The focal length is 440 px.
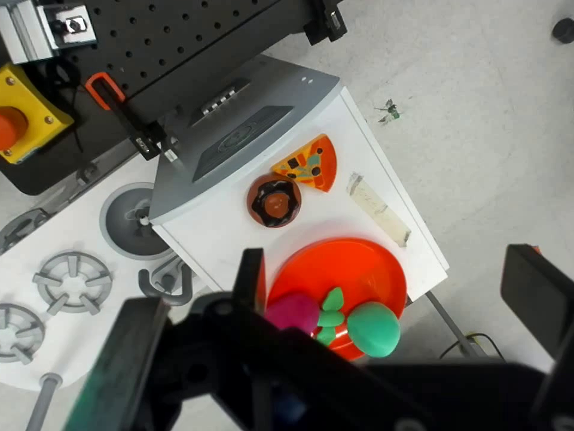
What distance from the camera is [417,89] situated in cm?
133.5

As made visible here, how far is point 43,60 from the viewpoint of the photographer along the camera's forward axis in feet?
1.583

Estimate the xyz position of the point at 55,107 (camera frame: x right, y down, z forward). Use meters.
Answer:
(-0.245, -0.114, 0.476)

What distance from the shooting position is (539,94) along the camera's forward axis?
4.666 ft

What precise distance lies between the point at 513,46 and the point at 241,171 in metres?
1.284

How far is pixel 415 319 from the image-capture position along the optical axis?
1.690 meters

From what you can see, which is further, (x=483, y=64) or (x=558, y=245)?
(x=558, y=245)

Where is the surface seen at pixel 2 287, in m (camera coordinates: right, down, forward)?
(-0.533, 0.134, 0.848)

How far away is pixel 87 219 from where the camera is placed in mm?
837

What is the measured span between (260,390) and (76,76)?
500 mm

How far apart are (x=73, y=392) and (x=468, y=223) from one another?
1.464 meters

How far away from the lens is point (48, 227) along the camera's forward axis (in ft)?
2.717

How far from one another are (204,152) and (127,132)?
0.093m

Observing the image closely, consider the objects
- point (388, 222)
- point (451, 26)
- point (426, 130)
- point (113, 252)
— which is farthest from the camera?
point (426, 130)

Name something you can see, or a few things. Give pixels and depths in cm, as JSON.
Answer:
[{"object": "green plushie", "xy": [373, 330], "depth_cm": 52.7}, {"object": "toy donut", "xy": [274, 200], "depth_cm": 46.8}, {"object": "pizza slice", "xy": [310, 163], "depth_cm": 47.0}, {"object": "plate", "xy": [343, 258], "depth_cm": 53.7}]

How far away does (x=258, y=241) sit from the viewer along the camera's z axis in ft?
1.674

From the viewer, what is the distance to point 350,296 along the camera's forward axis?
56.1 cm

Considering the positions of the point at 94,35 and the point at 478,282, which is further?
the point at 478,282
